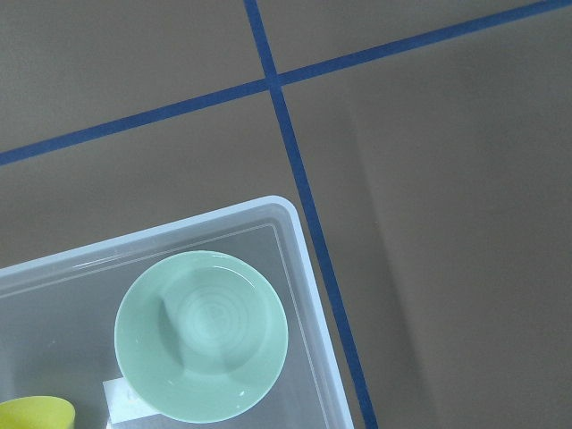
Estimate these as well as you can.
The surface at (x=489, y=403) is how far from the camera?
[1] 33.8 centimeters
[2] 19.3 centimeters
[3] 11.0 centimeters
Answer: [1] 33.8 centimeters
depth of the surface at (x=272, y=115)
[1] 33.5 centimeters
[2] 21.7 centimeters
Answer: [1] 33.5 centimeters
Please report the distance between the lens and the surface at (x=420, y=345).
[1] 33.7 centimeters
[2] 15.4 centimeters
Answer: [1] 33.7 centimeters
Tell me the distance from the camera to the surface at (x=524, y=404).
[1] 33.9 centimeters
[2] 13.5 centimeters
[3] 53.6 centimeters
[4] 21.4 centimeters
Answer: [1] 33.9 centimeters
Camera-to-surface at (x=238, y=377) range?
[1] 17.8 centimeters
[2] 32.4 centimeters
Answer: [2] 32.4 centimeters
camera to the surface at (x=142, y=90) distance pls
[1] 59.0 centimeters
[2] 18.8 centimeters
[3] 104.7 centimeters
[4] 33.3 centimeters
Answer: [4] 33.3 centimeters
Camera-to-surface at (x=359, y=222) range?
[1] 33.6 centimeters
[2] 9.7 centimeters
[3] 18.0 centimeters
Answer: [1] 33.6 centimeters
